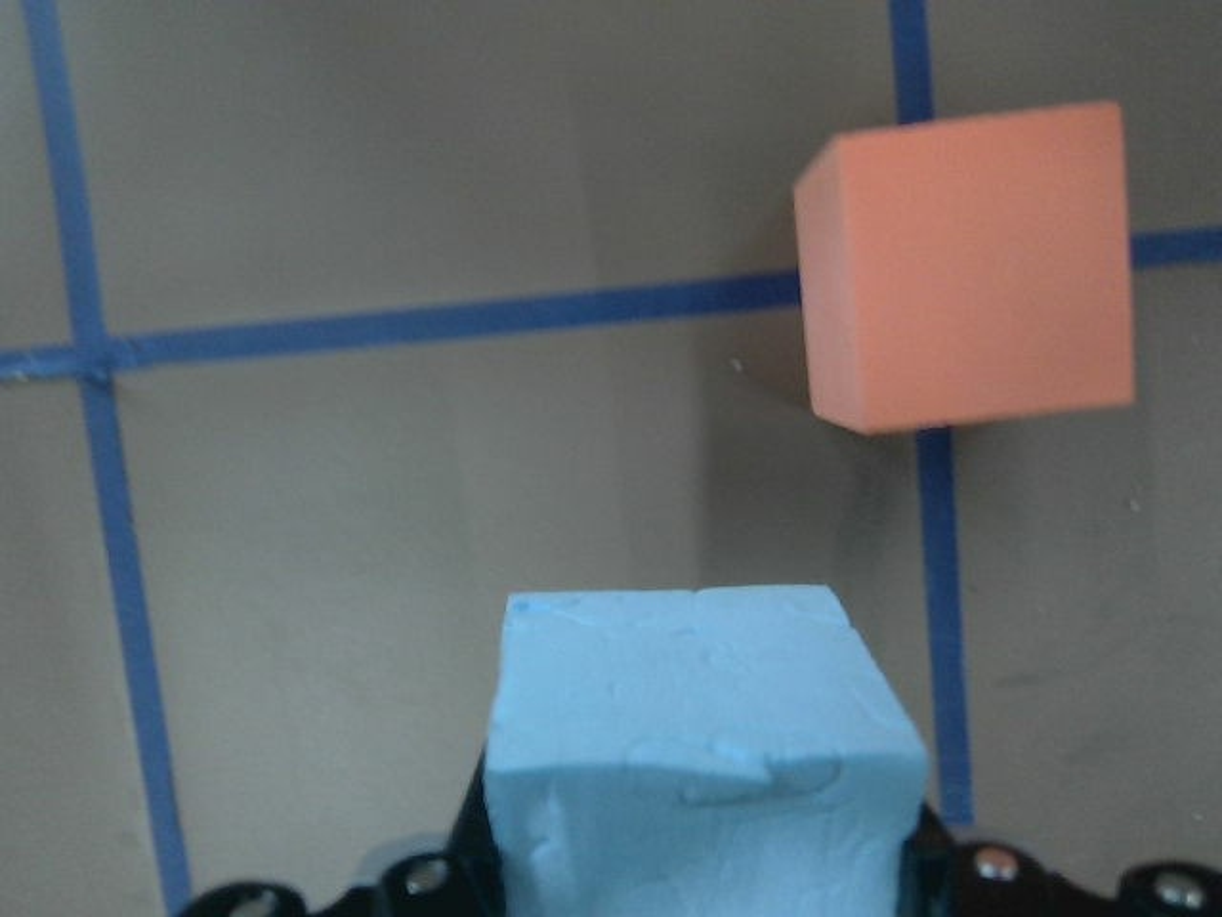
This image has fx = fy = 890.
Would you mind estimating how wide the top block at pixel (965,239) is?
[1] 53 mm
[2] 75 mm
2

